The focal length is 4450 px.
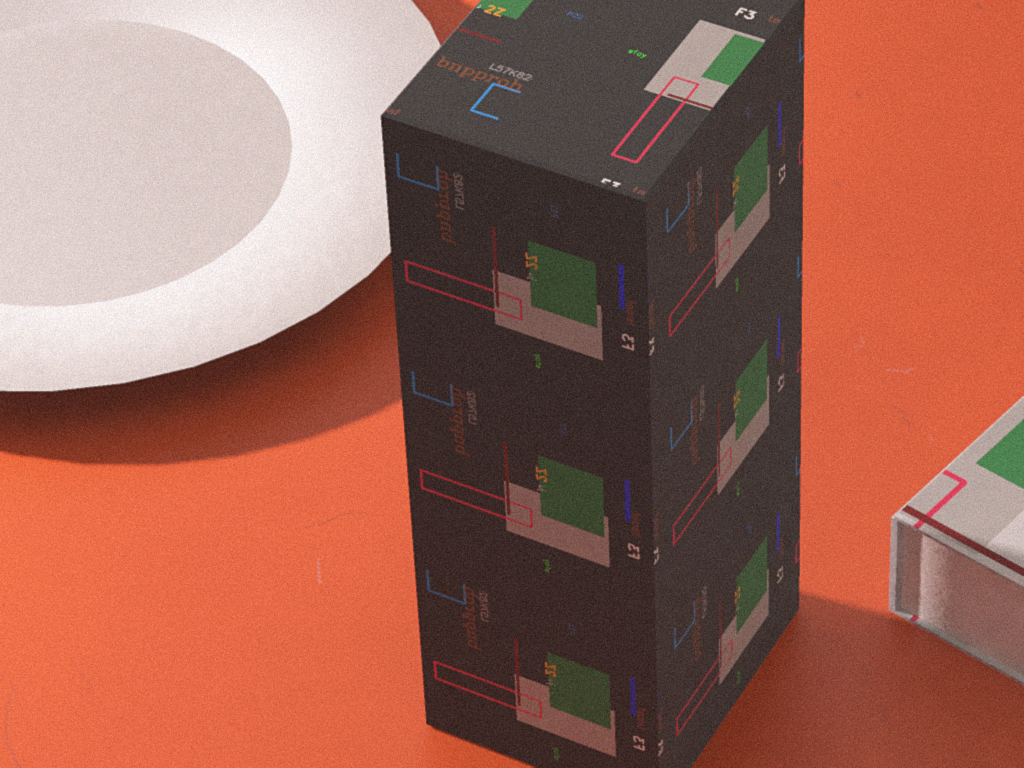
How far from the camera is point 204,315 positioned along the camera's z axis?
121.6cm

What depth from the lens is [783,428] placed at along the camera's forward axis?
1.09m

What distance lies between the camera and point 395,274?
101.4cm

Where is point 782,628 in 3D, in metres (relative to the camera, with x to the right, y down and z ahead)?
(0.069, 0.062, 1.135)

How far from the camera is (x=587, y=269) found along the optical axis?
0.98 metres

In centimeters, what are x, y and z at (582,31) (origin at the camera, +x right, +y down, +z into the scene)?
(1.6, -7.9, 100.0)

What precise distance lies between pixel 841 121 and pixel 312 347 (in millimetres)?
175

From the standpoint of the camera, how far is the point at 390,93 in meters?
1.28

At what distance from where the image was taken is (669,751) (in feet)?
3.56

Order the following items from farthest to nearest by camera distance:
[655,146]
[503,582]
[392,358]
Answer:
[392,358], [503,582], [655,146]

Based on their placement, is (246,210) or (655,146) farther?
(246,210)

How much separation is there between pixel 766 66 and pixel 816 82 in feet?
0.99

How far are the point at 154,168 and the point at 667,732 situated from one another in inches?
11.09

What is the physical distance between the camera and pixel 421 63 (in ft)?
4.22

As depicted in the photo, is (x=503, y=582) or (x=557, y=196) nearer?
(x=557, y=196)

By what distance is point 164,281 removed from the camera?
123.9cm

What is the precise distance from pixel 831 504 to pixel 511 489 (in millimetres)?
154

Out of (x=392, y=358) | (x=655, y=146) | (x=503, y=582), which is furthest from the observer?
(x=392, y=358)

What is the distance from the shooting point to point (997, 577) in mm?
1107

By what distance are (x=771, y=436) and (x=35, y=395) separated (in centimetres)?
23.4

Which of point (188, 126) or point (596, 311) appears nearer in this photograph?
point (596, 311)

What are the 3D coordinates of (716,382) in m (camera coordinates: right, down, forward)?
(0.047, 0.000, 1.033)

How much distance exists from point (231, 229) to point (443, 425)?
0.754 ft
